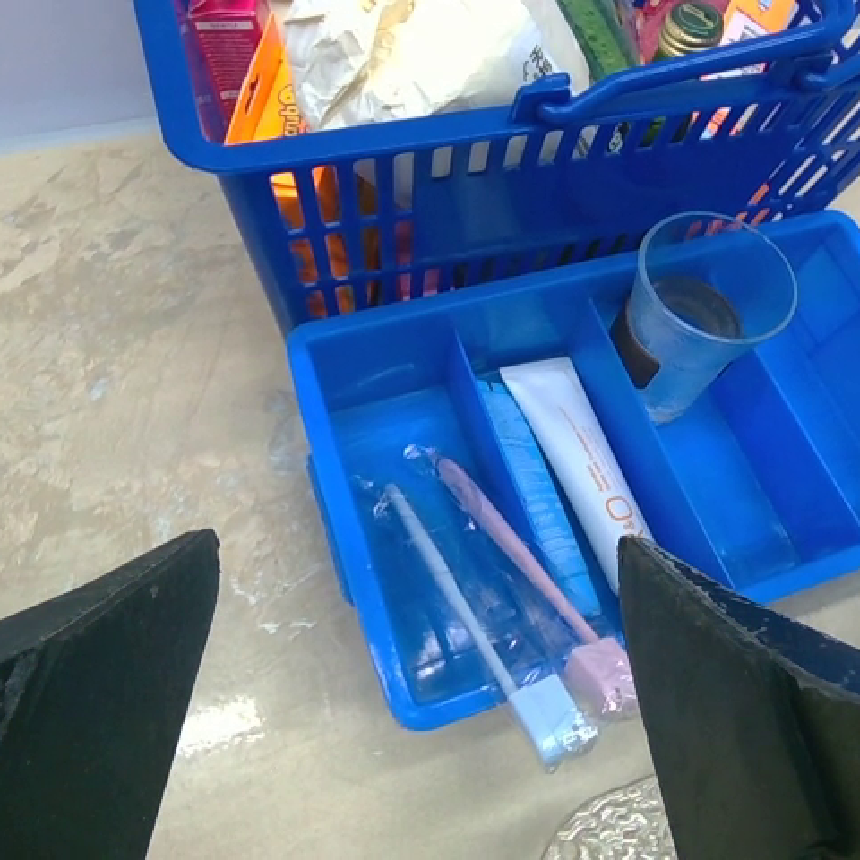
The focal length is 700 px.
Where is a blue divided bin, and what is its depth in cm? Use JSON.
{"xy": [846, 447], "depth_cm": 44.5}
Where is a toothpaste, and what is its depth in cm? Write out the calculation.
Position in the image: (547, 393)
Opposite edges: (560, 480), (612, 453)
Span in the image = sqrt((612 - 560)**2 + (480 - 453)**2) = 59 px
Physical span ~ 3.5 cm
Depth = focal length * physical span / span in the image = 700 * 3.5 / 59 = 41.5 cm
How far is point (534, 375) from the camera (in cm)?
42.9
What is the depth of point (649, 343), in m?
0.365
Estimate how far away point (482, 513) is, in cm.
36.3
